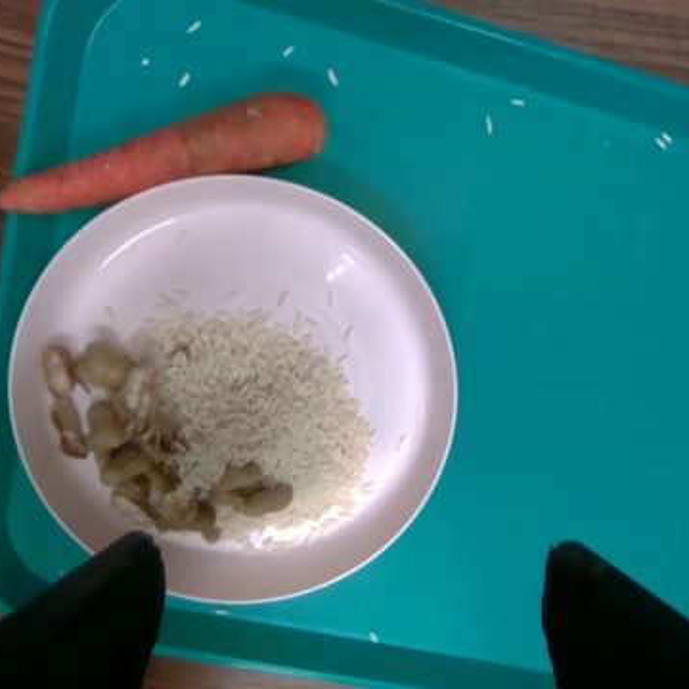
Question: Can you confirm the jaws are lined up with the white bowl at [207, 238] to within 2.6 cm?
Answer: no

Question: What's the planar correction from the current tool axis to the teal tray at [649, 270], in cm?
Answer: 13.6 cm right, 2.3 cm down

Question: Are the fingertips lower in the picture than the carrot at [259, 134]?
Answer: yes

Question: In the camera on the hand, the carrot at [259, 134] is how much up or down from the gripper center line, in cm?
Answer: 4.1 cm up

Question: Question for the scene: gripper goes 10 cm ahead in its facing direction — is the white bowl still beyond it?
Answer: yes

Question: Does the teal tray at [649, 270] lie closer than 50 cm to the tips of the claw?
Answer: yes

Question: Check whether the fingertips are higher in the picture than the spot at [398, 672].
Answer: yes

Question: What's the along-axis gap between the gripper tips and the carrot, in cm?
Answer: around 17.4 cm

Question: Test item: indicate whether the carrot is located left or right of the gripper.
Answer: left

